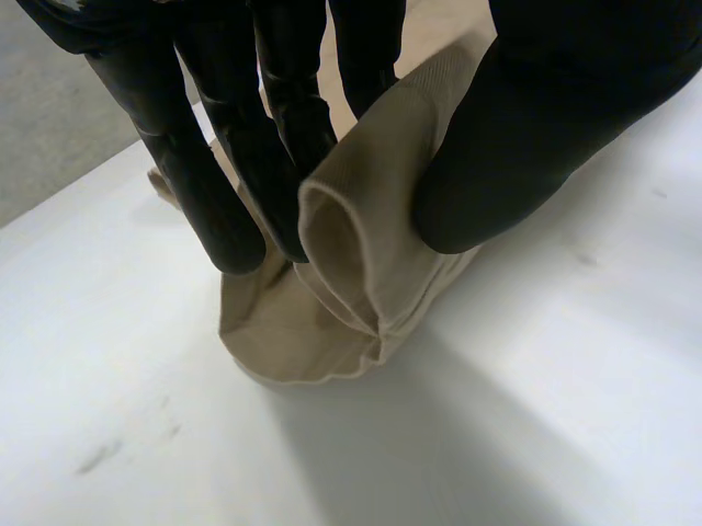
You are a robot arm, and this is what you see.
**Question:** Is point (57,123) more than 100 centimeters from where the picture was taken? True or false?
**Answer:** False.

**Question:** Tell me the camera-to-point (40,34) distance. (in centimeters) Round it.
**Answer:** 58 centimeters.

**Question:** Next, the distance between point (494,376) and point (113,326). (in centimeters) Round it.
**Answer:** 28 centimeters.

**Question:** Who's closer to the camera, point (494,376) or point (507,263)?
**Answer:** Point (494,376).

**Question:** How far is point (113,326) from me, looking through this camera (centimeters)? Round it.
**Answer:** 32 centimeters.

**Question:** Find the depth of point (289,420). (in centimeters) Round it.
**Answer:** 21 centimeters.

